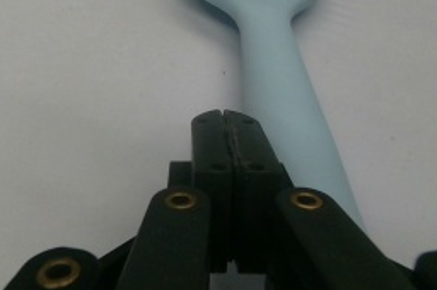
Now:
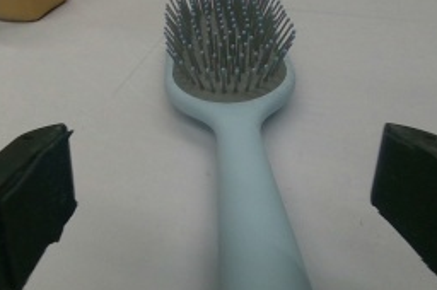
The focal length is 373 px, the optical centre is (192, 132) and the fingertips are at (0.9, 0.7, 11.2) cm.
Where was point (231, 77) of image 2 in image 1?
out of view
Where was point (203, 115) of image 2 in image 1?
out of view
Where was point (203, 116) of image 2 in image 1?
[224, 2]
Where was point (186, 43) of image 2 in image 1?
out of view
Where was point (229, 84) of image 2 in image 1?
out of view
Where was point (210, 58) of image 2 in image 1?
out of view
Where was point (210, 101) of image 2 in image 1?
out of view
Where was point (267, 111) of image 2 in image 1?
[298, 6]
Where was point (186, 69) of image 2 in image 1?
out of view
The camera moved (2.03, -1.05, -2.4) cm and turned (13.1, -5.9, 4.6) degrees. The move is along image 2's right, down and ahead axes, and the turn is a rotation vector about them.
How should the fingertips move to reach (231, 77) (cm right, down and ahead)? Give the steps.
Same point in image 1: out of view, so can't triangulate
Depth by eye ≈ 18.5 cm
Right of the camera = (x - centre x) × depth / focal length = (231 - 192) × 18.5 / 373 = 1.9 cm
Down from the camera = (y - centre y) × depth / focal length = (77 - 132) × 18.5 / 373 = -2.7 cm
Offset = (right, down, depth) - fingertips = (1.9, -2.7, 18.5) - (0.9, 0.7, 11.2) = (1.0, -3.4, 7.3) cm
Would the fingertips close on that exact spot? no
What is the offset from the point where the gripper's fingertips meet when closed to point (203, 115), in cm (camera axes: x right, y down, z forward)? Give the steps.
Same point in image 1: out of view, so can't triangulate
Depth by eye ≈ 18.3 cm
Right of the camera = (x - centre x) × depth / focal length = (203 - 192) × 18.3 / 373 = 0.5 cm
Down from the camera = (y - centre y) × depth / focal length = (115 - 132) × 18.3 / 373 = -0.8 cm
Offset = (right, down, depth) - fingertips = (0.5, -0.8, 18.3) - (0.9, 0.7, 11.2) = (-0.4, -1.5, 7.1) cm
Would the fingertips close on that exact spot? no
